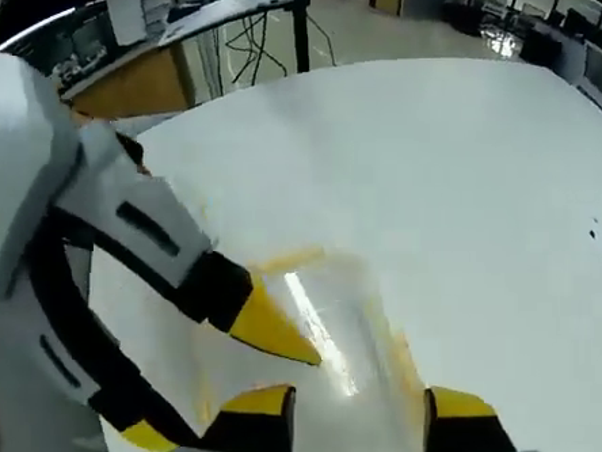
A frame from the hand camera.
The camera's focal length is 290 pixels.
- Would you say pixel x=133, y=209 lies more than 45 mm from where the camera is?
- yes
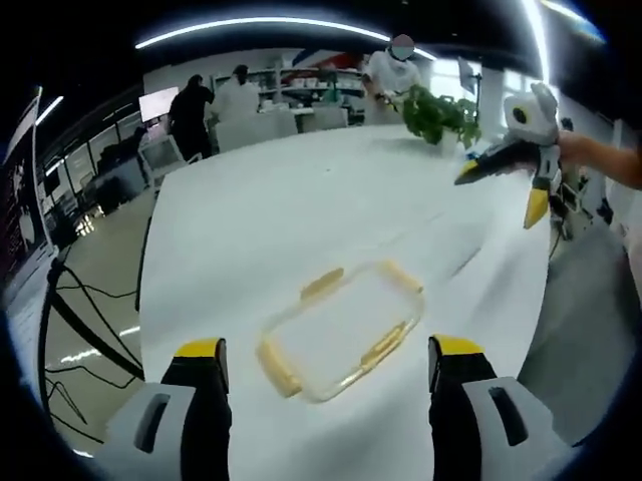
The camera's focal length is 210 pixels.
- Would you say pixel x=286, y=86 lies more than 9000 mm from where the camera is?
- no
